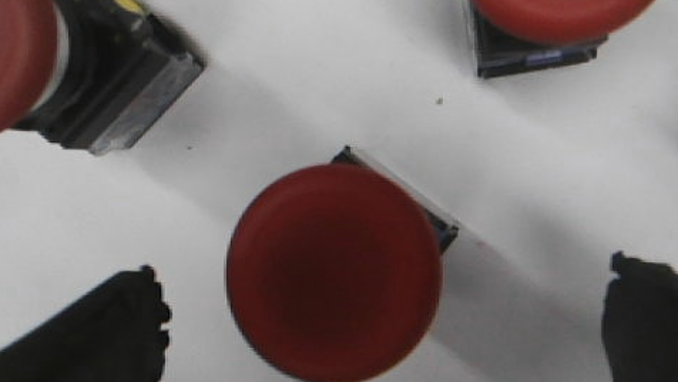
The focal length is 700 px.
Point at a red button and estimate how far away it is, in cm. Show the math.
Position in the image: (332, 255)
Edge pixels: (227, 274), (440, 274)
Size in pixels = 440 − 227 = 213 px
Actual size ≈ 3.8 cm
Distance = focal length × actual size / size in pixels = 700 × 3.8 / 213 = 12.5 cm
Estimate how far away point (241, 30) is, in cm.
19.9
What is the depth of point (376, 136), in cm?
19.5
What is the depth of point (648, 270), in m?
0.11
